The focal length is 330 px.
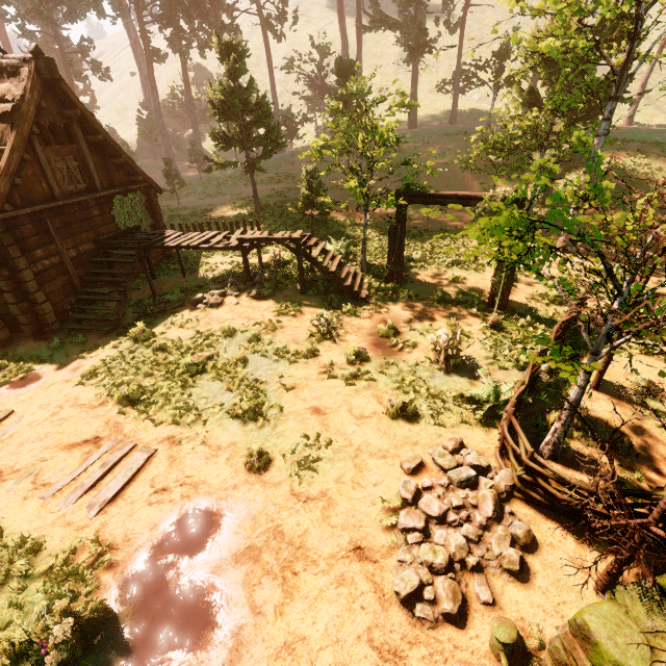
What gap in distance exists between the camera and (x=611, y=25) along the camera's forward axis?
61.9 ft

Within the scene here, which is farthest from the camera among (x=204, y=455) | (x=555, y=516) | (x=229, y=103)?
(x=229, y=103)

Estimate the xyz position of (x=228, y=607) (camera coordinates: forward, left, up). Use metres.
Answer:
(4.34, 1.36, -3.58)

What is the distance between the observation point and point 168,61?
68875 mm

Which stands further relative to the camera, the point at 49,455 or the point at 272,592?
the point at 49,455

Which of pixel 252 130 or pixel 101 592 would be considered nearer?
pixel 101 592

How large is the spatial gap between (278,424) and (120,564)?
128 inches

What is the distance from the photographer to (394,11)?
67812 mm

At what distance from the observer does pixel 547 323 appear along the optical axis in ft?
34.7

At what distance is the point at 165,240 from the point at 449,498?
1231 centimetres

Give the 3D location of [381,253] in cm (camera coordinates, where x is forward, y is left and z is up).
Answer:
(1519, -221, 363)

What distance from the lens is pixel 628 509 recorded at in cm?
369

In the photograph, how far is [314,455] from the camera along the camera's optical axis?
6309mm

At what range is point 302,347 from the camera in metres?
9.61

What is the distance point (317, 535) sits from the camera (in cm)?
506

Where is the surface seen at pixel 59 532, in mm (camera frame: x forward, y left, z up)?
(5090, 4175, -3046)

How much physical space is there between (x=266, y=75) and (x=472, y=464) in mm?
73485

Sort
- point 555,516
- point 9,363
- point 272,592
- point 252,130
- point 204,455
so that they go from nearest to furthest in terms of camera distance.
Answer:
point 272,592 → point 555,516 → point 204,455 → point 9,363 → point 252,130

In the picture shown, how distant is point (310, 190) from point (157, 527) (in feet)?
50.4

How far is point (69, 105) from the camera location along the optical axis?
12047mm

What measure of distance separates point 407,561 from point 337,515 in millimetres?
1206

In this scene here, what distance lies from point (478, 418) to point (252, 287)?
8552 mm
